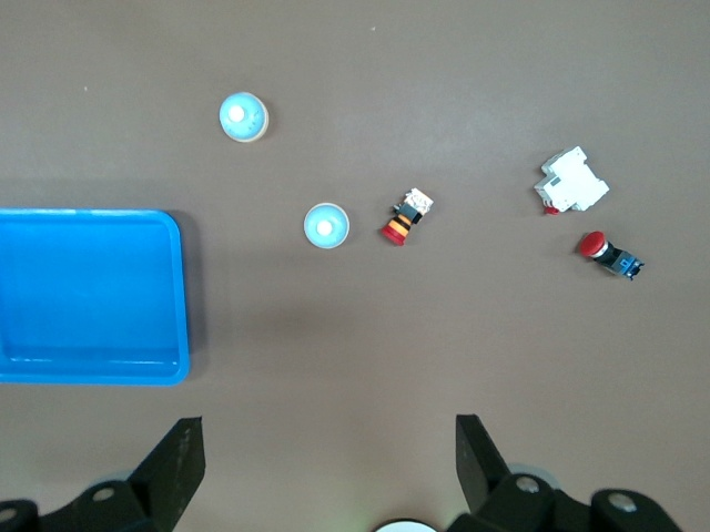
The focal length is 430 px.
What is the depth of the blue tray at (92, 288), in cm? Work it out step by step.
Real size: about 26.4 cm
Edge pixels: (94, 210), (94, 384)
Size in the image = 384 - 210 = 174 px
Distance = focal length * real size / size in the image = 430 * 26.4 / 174 = 65.2 cm
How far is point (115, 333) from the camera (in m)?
0.66
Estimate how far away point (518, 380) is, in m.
0.65
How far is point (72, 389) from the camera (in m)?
0.68
